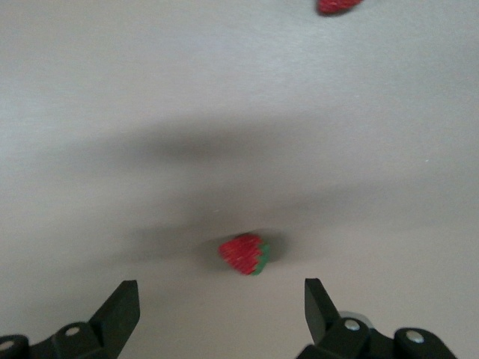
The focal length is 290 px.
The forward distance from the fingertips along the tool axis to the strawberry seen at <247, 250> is 2.3 inches.
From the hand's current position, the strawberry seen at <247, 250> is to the right.
